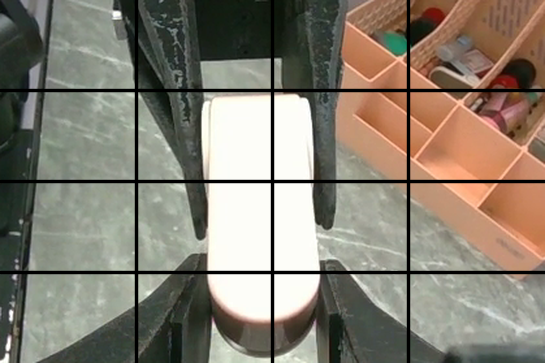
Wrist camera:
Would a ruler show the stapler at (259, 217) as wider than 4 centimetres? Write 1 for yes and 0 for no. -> 0
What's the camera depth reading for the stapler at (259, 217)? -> 11.7 centimetres
